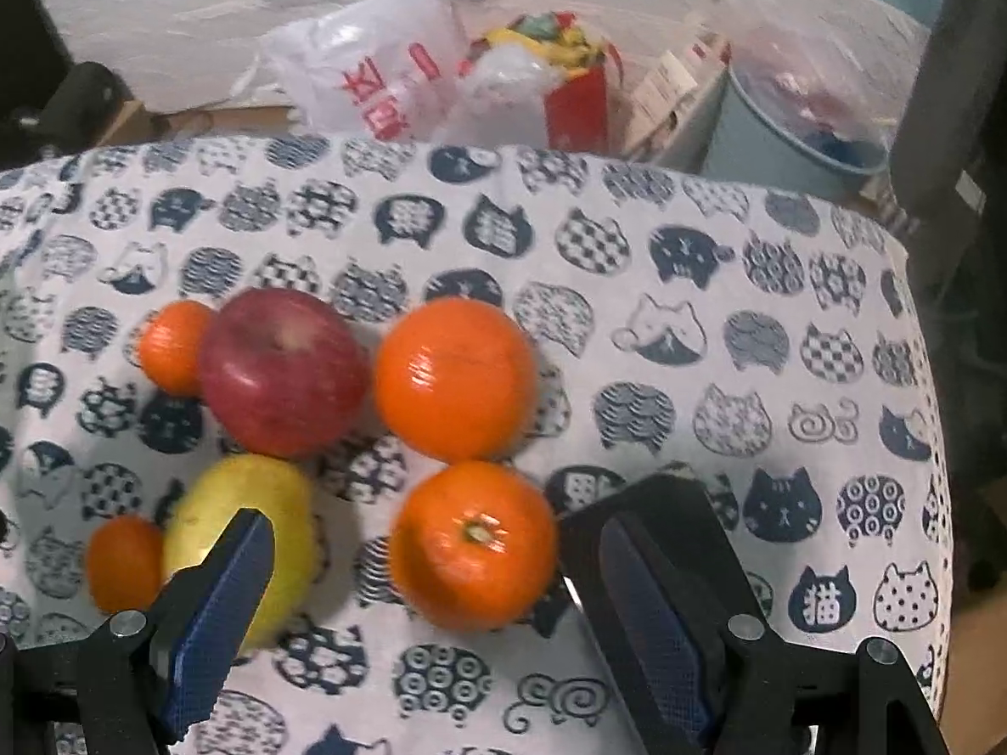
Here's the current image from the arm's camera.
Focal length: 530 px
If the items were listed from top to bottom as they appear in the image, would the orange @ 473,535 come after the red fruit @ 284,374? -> yes
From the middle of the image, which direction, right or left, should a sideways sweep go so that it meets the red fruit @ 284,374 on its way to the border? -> left
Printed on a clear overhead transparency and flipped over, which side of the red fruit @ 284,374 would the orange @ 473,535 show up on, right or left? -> left
